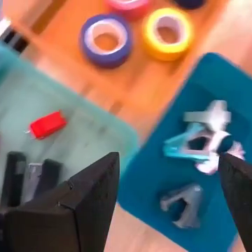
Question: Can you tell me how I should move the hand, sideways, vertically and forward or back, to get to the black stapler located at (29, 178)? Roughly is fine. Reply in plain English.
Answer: Roughly 138 mm to the left, 77 mm down and 110 mm forward.

